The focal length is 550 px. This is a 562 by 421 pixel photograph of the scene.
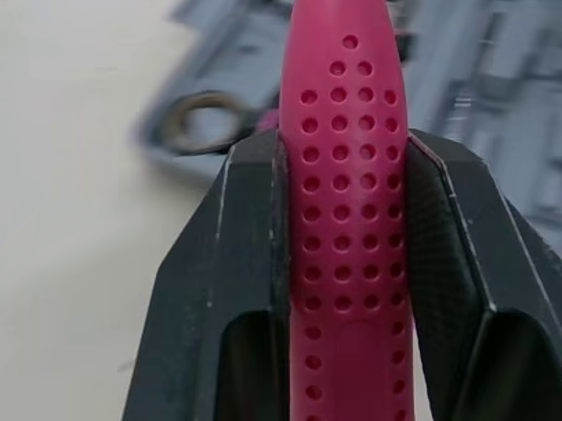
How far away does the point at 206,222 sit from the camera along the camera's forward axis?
67 millimetres

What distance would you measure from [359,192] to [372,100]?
0.048 ft

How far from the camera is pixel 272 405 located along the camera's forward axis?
2.58 inches

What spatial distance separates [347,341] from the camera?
8.6 centimetres

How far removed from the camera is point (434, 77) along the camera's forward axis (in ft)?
0.837

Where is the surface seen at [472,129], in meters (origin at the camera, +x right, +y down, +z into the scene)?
(0.087, -0.037, 0.240)

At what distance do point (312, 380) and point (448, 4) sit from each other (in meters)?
0.260

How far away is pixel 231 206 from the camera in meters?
0.068

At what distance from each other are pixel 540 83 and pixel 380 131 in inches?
7.83

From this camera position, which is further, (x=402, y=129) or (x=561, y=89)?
(x=561, y=89)

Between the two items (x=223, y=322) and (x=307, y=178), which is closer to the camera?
(x=223, y=322)

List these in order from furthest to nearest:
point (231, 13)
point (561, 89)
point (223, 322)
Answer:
point (231, 13), point (561, 89), point (223, 322)

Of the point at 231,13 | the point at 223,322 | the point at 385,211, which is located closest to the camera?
the point at 223,322

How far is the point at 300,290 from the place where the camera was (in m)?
0.086

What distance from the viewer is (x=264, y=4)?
0.309m

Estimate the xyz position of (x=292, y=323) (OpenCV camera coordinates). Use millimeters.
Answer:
(2, 18, 88)

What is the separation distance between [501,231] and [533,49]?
0.229 m

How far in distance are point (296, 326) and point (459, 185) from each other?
1.37 inches

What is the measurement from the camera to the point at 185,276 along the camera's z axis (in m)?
0.063

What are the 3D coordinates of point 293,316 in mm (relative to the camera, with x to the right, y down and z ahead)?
(2, 17, 87)

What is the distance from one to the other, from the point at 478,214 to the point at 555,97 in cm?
20.7

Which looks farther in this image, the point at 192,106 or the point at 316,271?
the point at 192,106

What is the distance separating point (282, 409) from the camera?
6.7 centimetres
